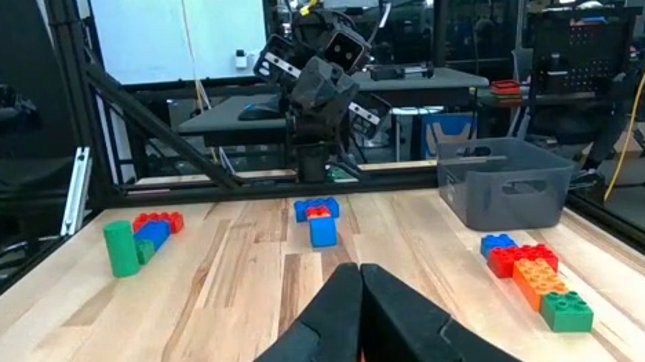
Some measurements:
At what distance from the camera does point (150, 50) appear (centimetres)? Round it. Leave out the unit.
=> 310
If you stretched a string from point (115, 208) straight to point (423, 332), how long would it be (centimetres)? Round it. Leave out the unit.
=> 78
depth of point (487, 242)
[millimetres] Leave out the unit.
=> 513
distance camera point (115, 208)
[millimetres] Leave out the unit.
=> 757
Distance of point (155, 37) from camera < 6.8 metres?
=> Yes
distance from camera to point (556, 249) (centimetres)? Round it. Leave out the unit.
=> 53
